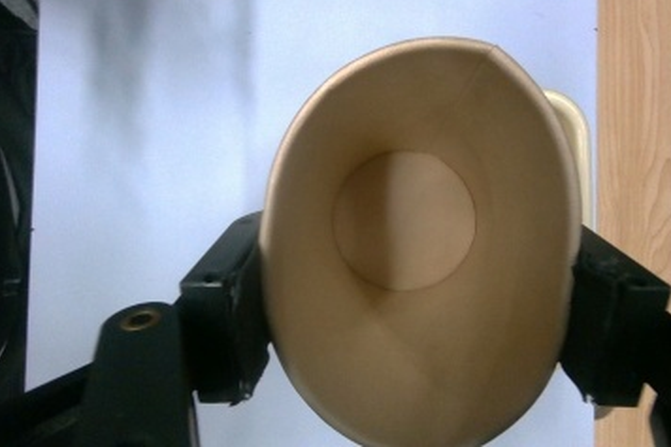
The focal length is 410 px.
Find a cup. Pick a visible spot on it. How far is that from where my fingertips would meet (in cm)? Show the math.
Where the fingertips would meet: at (393, 244), depth ≈ 11.2 cm
Cup: at (425, 240), depth ≈ 15.7 cm
Forward = object depth − fingertip depth = 15.7 − 11.2 = 4.5 cm
Right of the fingertips ≈ 1.6 cm
Down from the fingertips ≈ 0.1 cm
Total distance = √(forward² + right² + down²) = √(4.5² + 1.6² + 0.1²) = 4.8 cm
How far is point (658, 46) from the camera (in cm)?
41.1
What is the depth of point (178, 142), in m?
0.354
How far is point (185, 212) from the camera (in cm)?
35.5
